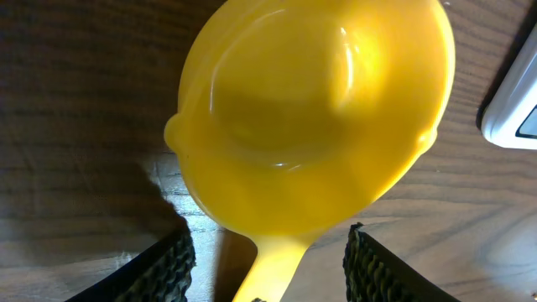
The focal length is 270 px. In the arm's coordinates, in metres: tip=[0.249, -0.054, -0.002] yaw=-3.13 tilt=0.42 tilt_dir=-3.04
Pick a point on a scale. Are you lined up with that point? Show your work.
Scale: at (509, 117)
Spot straight below the gripper: (267, 247)
Error right in the picture ≈ 0.111 m
Error up in the picture ≈ 0.037 m
Picture right, in the arm's axes = (cos(yaw), sin(yaw)) = (cos(-3.13), sin(-3.13)) = (-1.000, -0.012)
Picture up, in the arm's axes = (-sin(yaw), cos(yaw)) = (0.012, -1.000)
Move = error right × picture right + error up × picture up = 0.111 × (-1.000, -0.012) + 0.037 × (0.012, -1.000) = (-0.111, -0.038) m
New position = tip + move = (0.249, -0.054) + (-0.111, -0.038) = (0.138, -0.092) m
Length of the move = √((-0.111)² + (-0.038)²) = 0.117 m
Lined up (within 0.02 m)? 0.117 ≥ 0.02, so no
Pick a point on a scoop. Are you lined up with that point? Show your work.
Scoop: at (317, 76)
Spot straight below the gripper: (267, 247)
Error right in the picture ≈ 0.018 m
Error up in the picture ≈ 0.057 m
Picture right, in the arm's axes = (cos(yaw), sin(yaw)) = (cos(-3.13), sin(-3.13)) = (-1.000, -0.012)
Picture up, in the arm's axes = (-sin(yaw), cos(yaw)) = (0.012, -1.000)
Move = error right × picture right + error up × picture up = 0.018 × (-1.000, -0.012) + 0.057 × (0.012, -1.000) = (-0.017, -0.057) m
New position = tip + move = (0.249, -0.054) + (-0.017, -0.057) = (0.232, -0.111) m
Length of the move = √((-0.017)² + (-0.057)²) = 0.059 m
Lined up (within 0.02 m)? 0.059 ≥ 0.02, so no
